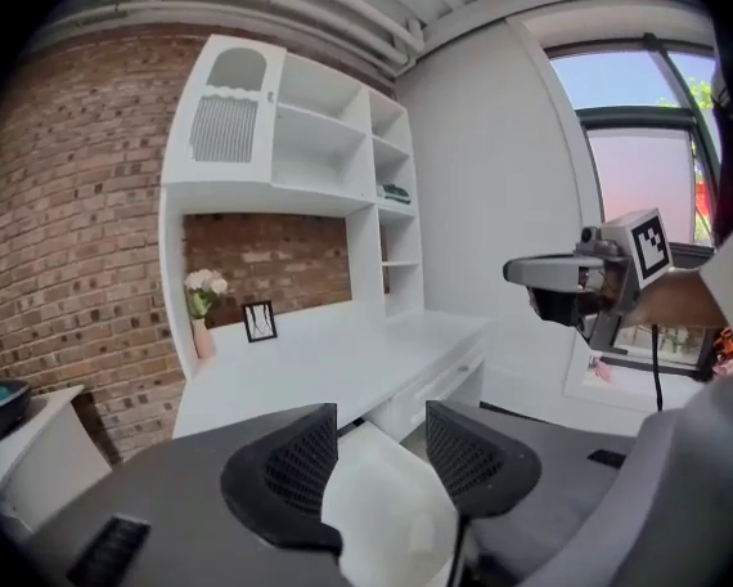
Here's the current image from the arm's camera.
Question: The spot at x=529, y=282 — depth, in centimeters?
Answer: 15.4 cm

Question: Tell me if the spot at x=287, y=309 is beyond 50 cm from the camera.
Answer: yes

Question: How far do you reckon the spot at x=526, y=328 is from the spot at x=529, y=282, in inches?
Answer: 39.7 in

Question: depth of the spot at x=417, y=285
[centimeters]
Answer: 101.4 cm

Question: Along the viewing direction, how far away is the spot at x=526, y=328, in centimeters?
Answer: 84.7 cm

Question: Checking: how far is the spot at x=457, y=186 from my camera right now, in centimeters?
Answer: 105.5 cm

